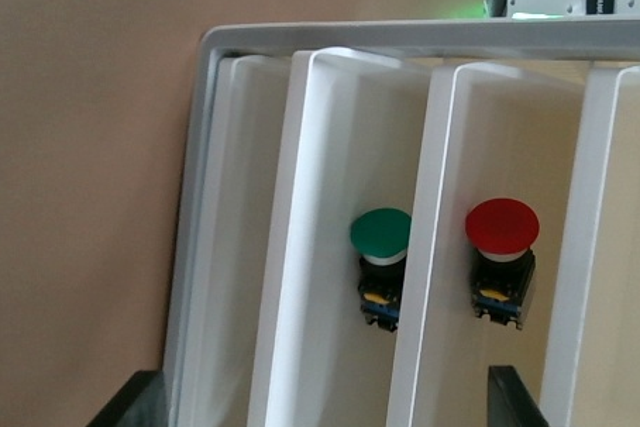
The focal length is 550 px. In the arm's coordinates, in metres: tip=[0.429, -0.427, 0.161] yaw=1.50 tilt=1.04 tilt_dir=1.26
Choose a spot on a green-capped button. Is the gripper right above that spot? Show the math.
Green-capped button: pixel (379, 234)
Where the gripper would land: (26, 260)
Error right in the picture ≈ 0.141 m
Error up in the picture ≈ -0.018 m (as if seen from straight overhead; perspective puts the point's pixel above the landing spot)
Picture right, in the arm's axes = (cos(yaw), sin(yaw)) = (cos(1.50), sin(1.50)) = (0.071, 0.997)
Picture up, in the arm's axes = (-sin(yaw), cos(yaw)) = (-0.997, 0.071)
Move = error right × picture right + error up × picture up = 0.141 × (0.071, 0.997) + (-0.018) × (-0.997, 0.071) = (0.028, 0.139) m
Target = tip + move = (0.429, -0.427) + (0.028, 0.139) = (0.457, -0.288) m
Length of the move = √(0.028² + 0.139²) = 0.142 m
Lined up (within 0.02 m)? 0.142 ≥ 0.02, so no
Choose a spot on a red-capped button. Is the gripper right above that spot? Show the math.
Red-capped button: pixel (502, 224)
Where the gripper would land: (26, 260)
Error right in the picture ≈ 0.154 m
Error up in the picture ≈ -0.004 m
Picture right, in the arm's axes = (cos(yaw), sin(yaw)) = (cos(1.50), sin(1.50)) = (0.071, 0.997)
Picture up, in the arm's axes = (-sin(yaw), cos(yaw)) = (-0.997, 0.071)
Move = error right × picture right + error up × picture up = 0.154 × (0.071, 0.997) + (-0.004) × (-0.997, 0.071) = (0.015, 0.153) m
Target = tip + move = (0.429, -0.427) + (0.015, 0.153) = (0.444, -0.274) m
Length of the move = √(0.015² + 0.153²) = 0.154 m
Lined up (within 0.02 m)? 0.154 ≥ 0.02, so no
